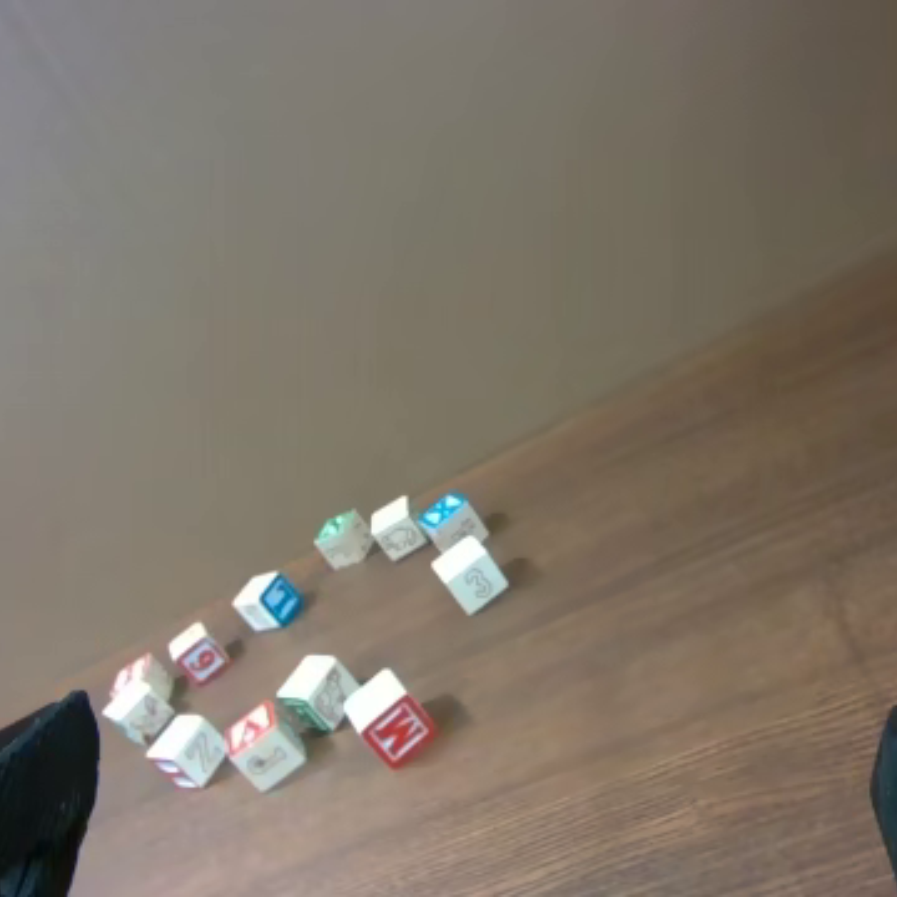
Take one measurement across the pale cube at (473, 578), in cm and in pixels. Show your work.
Physical size ~ 3.6 cm
Edge pixels: (452, 549), (489, 599)
Size in the image = sqrt((489 - 452)**2 + (599 - 549)**2) = 62 px
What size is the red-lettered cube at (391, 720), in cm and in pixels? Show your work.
Physical size ~ 4.1 cm
Edge pixels: (362, 688), (418, 751)
Size in the image = sqrt((418 - 362)**2 + (751 - 688)**2) = 84 px
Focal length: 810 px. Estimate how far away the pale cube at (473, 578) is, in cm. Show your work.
Distance = focal length * physical size / size in the image = 810 * 3.6 / 62 = 47.0 cm
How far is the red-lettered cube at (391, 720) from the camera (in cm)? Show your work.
Distance = focal length * physical size / size in the image = 810 * 4.1 / 84 = 39.5 cm
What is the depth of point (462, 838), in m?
0.332
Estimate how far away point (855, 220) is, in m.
0.560
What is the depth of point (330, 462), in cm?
64.7
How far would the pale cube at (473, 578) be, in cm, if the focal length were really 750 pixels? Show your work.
Distance = focal length * physical size / size in the image = 750 * 3.6 / 62 = 43.5 cm
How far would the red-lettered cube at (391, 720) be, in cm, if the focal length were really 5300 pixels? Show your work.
Distance = focal length * physical size / size in the image = 5300 * 4.1 / 84 = 258.7 cm
